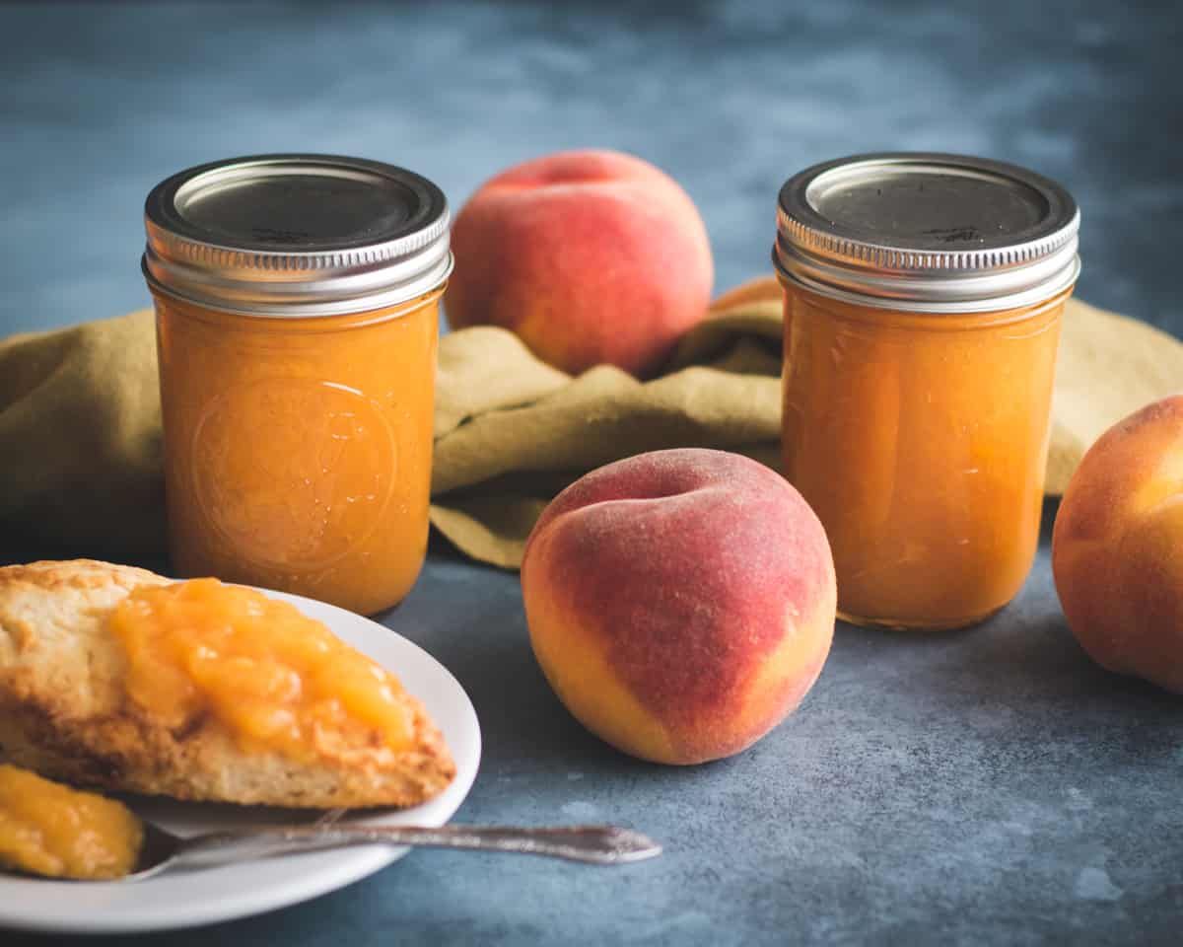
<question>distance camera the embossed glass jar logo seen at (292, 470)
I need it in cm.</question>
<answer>56.3</answer>
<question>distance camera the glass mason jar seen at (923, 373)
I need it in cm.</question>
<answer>56.0</answer>
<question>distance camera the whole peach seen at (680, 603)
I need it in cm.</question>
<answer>50.9</answer>
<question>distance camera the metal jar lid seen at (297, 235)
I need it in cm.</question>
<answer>55.4</answer>
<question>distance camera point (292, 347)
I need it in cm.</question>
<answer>55.0</answer>
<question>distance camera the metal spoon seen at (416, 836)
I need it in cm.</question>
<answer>46.7</answer>
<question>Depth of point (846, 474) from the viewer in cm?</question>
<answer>57.5</answer>
